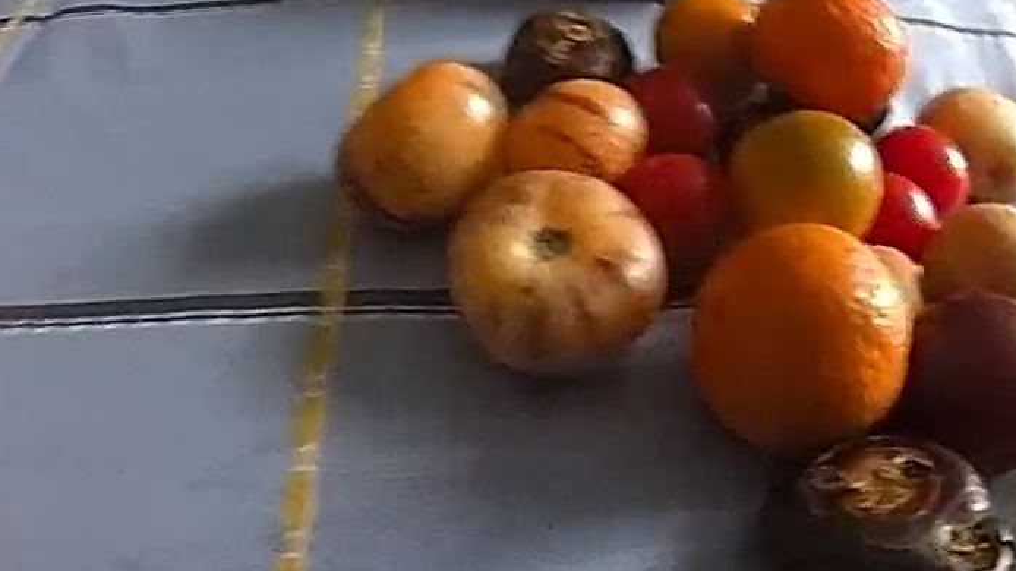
Check this for me: is the orange fruit at column 804, row 328 wider than 8 centimeters? (Y/N)
N
Which horizontal direction must the orange fruit at column 804, row 328 itself travel to be centred in the picture?
left
